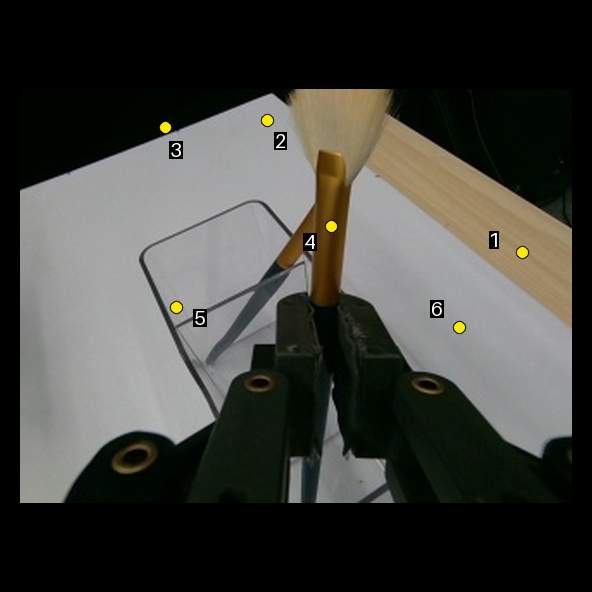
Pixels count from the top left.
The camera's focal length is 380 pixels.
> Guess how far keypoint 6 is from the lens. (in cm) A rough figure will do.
Seen from the camera, keypoint 6 lies at a depth of 24cm.
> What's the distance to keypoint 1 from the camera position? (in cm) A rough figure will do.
The camera is separated from keypoint 1 by 30cm.
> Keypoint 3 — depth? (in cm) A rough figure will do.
Keypoint 3 appears at a camera distance of 44cm.
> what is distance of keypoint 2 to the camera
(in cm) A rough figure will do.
The distance between the lens and keypoint 2 is 41cm.
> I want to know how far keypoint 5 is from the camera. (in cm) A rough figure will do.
From where the picture was taken, keypoint 5 is about 17cm away.
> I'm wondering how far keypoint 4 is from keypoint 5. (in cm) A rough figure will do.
Going straight from keypoint 5 to keypoint 4 covers 11cm.
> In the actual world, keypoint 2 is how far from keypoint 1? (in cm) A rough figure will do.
The estimated distance from keypoint 1 to keypoint 2 is 28cm.
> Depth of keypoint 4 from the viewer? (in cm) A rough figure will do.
The camera depth at keypoint 4 is 9cm.
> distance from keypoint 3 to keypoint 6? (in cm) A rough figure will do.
Keypoint 3 and keypoint 6 sit about 40cm from each other.
